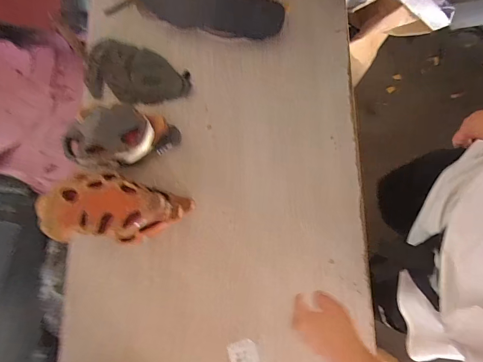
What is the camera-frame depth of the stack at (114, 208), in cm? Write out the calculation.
Opposite edges: (35, 207), (194, 207)
Physical size across the line of sight ≈ 28.8 cm
Size in the image = 194 − 35 = 159 px
Focal length ≈ 340 px
Depth = focal length × physical size / size in the image = 340 × 28.8 / 159 = 61.6 cm
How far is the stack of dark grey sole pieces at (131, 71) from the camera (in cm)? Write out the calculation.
Opposite edges: (85, 66), (191, 82)
Physical size across the line of sight ≈ 23.5 cm
Size in the image = √((191 − 85)² + (82 − 66)²) = 107 px
Depth = focal length × physical size / size in the image = 340 × 23.5 / 107 = 74.7 cm
